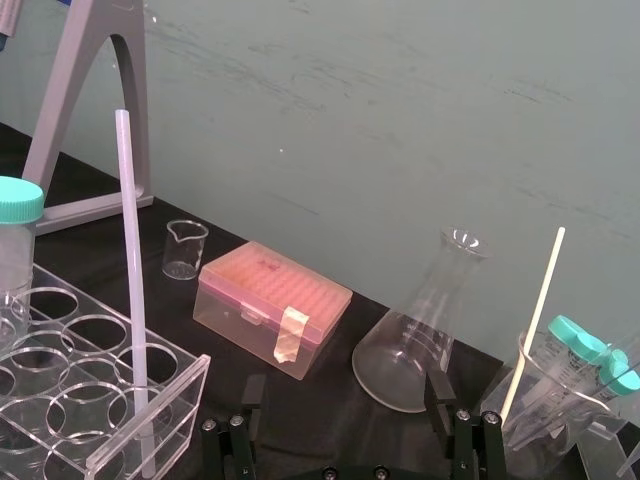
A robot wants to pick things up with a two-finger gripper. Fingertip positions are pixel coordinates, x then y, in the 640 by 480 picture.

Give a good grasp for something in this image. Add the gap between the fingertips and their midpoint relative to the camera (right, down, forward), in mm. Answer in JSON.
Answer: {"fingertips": [[152, 249], [213, 259]], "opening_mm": 60, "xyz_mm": [-142, 8, 399]}

